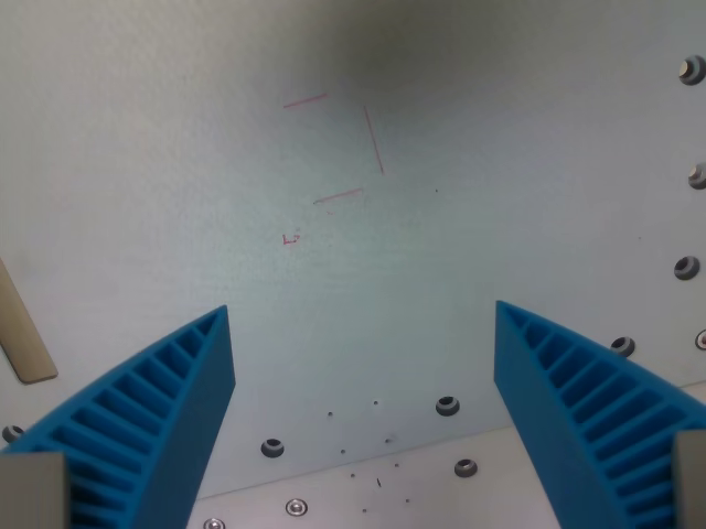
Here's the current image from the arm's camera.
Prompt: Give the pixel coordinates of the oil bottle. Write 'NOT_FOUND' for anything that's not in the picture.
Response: NOT_FOUND

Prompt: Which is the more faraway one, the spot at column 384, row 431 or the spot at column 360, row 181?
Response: spot at column 384, row 431

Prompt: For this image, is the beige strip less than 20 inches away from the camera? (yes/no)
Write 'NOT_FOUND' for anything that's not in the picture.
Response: yes

